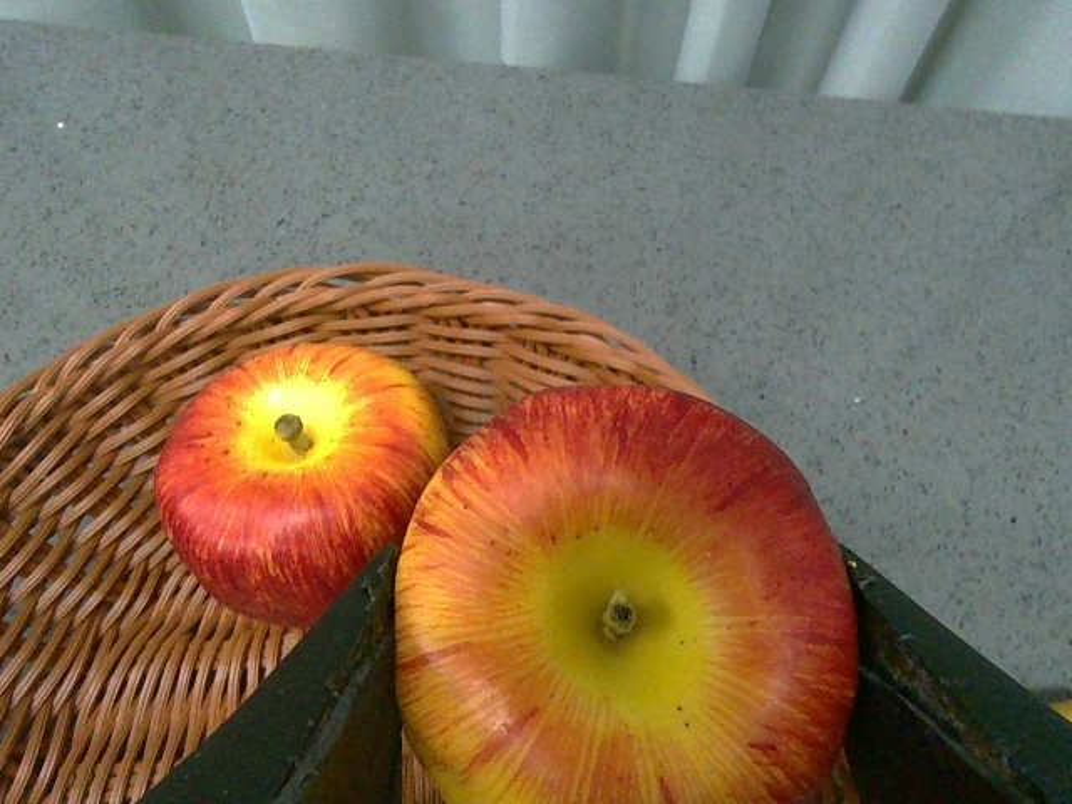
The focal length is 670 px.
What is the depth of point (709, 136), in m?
0.35
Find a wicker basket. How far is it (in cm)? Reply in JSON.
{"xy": [124, 669], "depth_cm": 18.9}
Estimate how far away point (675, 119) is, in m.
0.36
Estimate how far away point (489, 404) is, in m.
0.21
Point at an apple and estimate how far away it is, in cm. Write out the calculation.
Pixel: (627, 615)
Endpoints: (397, 594), (850, 594)
Size in the image = 850 - 397 = 453 px
Actual size: about 5.4 cm
Depth = focal length * actual size / size in the image = 670 * 5.4 / 453 = 8.0 cm
